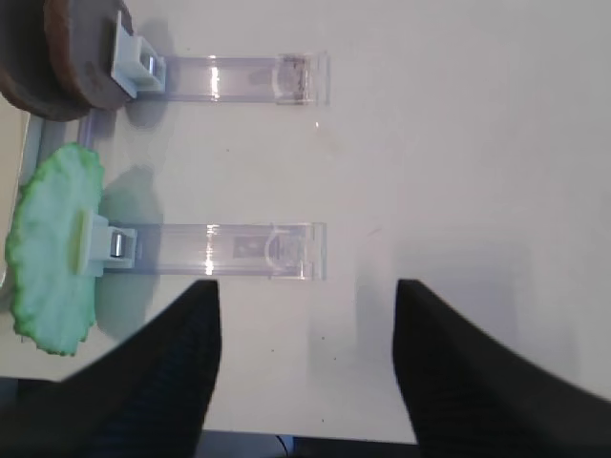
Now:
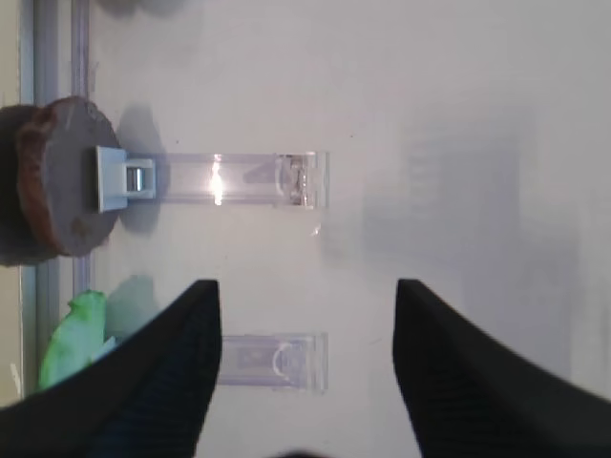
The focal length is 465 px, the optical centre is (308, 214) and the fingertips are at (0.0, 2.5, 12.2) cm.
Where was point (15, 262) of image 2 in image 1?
[25, 104]
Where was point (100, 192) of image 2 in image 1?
[115, 57]
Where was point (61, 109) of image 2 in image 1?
out of view
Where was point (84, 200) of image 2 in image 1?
[100, 59]
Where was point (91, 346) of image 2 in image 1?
[86, 197]
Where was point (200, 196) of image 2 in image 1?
[206, 94]
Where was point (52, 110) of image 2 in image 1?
out of view
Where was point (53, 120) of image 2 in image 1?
out of view
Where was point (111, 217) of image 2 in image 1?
[120, 94]
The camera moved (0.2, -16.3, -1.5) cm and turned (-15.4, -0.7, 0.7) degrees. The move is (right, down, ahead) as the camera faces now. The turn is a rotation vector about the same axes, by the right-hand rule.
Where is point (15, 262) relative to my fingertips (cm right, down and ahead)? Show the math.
Same point in image 1: (25, 104)
Lens distortion: small
With the camera's turn undone = (25, 104) rotated by (15.4, 0.7, -0.7) degrees = (1, -35)
Shift in y = -35 - 262 = -297 px
Pixels from centre = -35 - 214 = -249 px
Depth = (focal length * move down - pixels from centre * move ahead) / shift = (465 * (-16.3) - (-249) * (-1.5)) / (-297) = (-7579.5 - 373.5) / (-297) = -7953 / (-297) = 26.8 cm
Right of the camera: about -16.7 cm
Down from the camera: about 2.8 cm
From the fingertips = (right, down, depth) - fingertips = (-16.7, 2.8, 26.8) - (0.0, 2.5, 12.2) = (-16.7, 0.3, 14.6) cm
Would closing now pinch that exact spot? no
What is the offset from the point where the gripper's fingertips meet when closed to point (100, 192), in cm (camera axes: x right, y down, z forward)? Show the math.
Same point in image 1: (115, 57)
Lens distortion: small
With the camera's turn undone = (115, 57) rotated by (15.4, 0.7, -0.7) degrees = (92, -96)
Shift in y = -96 - 192 = -288 px
Pixels from centre = -96 - 214 = -310 px
Depth = (focal length * move down - pixels from centre * move ahead) / shift = (465 * (-16.3) - (-310) * (-1.5)) / (-288) = (-7579.5 - 465) / (-288) = -8044.5 / (-288) = 27.9 cm
Right of the camera: about -12.3 cm
Down from the camera: about -1.3 cm
From the fingertips = (right, down, depth) - fingertips = (-12.3, -1.3, 27.9) - (0.0, 2.5, 12.2) = (-12.3, -3.8, 15.7) cm
Would closing now pinch that exact spot? no
